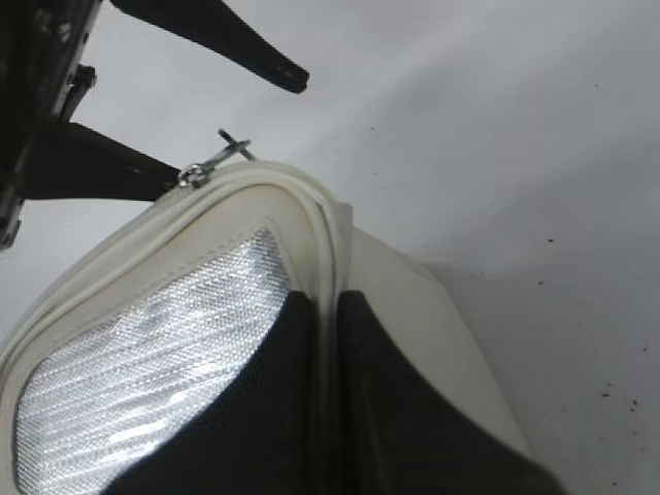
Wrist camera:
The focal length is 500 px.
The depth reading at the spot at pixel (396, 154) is 26.1cm.
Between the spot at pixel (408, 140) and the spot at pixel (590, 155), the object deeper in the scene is the spot at pixel (408, 140).
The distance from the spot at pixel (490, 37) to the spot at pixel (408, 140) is 6.3cm.
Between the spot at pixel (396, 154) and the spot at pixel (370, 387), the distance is 19.4cm.
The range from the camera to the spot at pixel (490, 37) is 25.2cm.
